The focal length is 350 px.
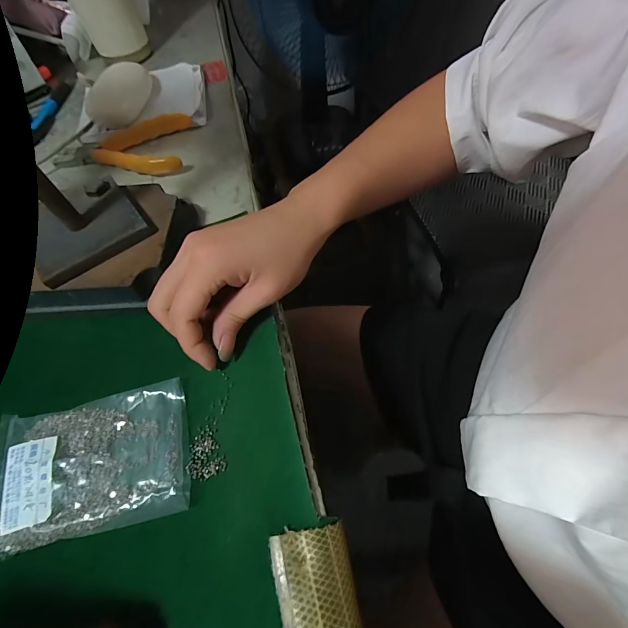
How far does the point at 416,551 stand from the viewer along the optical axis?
1.180ft

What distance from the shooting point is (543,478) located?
0.161 meters

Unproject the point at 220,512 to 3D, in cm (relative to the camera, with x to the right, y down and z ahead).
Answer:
(-5.4, 11.5, 20.1)

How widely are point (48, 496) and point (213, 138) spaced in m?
0.346

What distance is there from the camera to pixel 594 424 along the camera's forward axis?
147mm

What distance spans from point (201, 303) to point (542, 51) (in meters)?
0.256

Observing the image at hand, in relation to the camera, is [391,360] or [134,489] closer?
[134,489]

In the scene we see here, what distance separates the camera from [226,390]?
23.6 centimetres

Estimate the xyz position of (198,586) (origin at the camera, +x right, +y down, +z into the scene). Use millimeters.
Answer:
(-62, 145, 184)

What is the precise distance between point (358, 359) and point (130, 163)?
368 millimetres

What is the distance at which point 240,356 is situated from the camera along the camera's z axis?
245 mm

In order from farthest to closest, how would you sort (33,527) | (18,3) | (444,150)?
(18,3), (444,150), (33,527)

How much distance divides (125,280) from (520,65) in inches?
11.90

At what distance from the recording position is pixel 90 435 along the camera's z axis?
22.3cm

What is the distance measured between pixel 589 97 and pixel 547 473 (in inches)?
8.06

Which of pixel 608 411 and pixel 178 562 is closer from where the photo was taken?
pixel 608 411

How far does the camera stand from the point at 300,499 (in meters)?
0.199

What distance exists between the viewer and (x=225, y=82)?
0.418m

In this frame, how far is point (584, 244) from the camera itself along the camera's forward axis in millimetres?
155

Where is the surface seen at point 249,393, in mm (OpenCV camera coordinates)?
(-44, 53, 232)

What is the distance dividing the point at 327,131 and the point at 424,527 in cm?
79.0

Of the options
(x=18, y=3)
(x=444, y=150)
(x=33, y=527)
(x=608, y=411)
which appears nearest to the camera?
(x=608, y=411)
